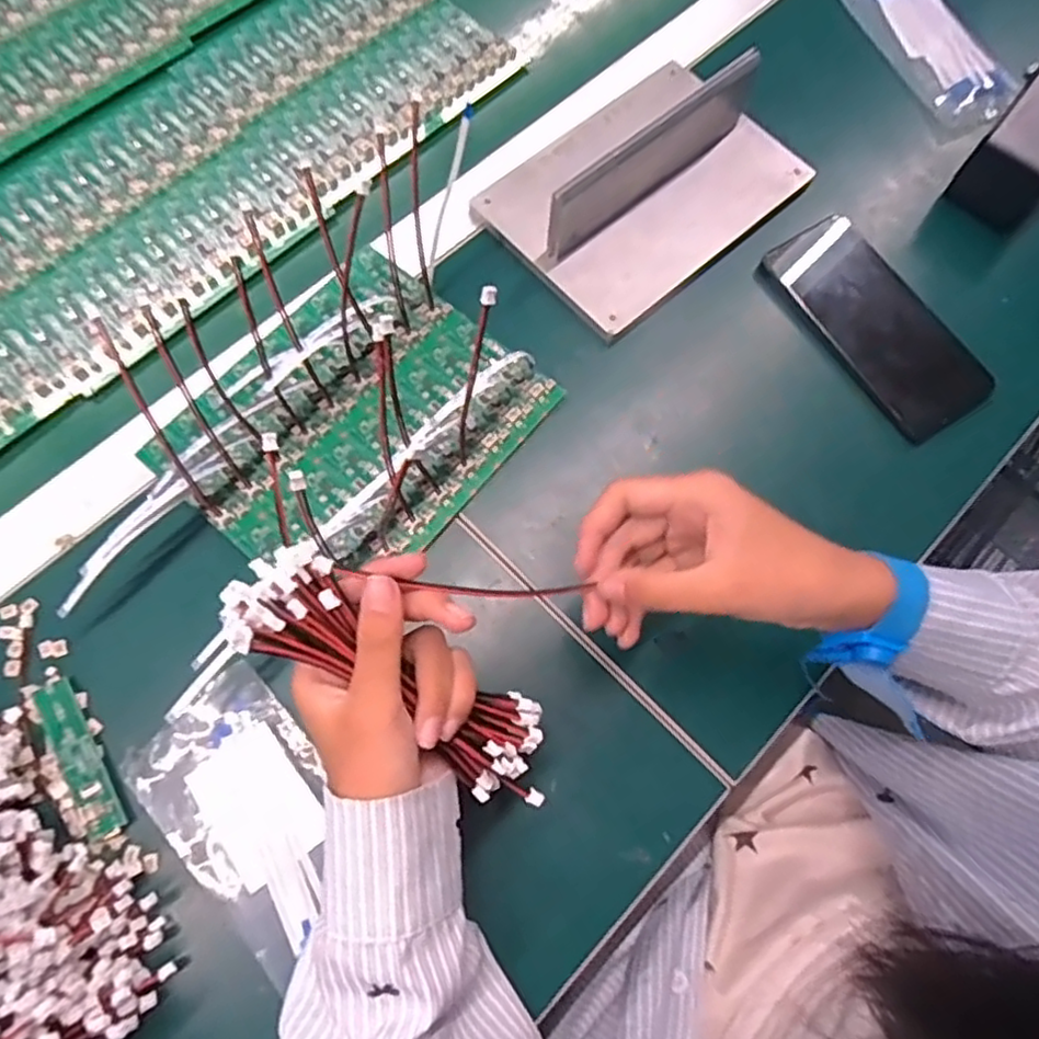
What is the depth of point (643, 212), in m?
0.440
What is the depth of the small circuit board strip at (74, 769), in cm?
36.5
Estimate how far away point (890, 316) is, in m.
0.454
